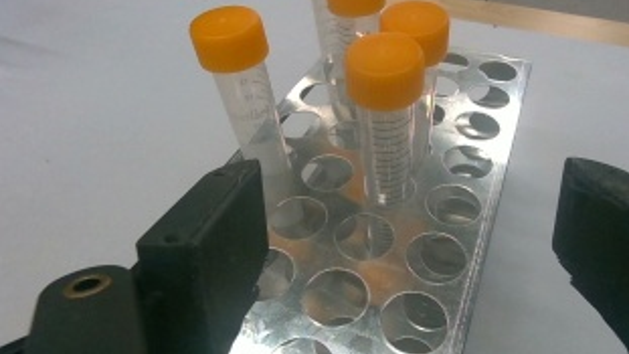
[request] Is the width of the orange cap near [227, 31] larger than 4.4 cm?
[reply] No
[request] On the image's horizontal axis, does the orange-capped tube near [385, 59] fall left or right of the orange cap near [227, 31]?
[reply] Right
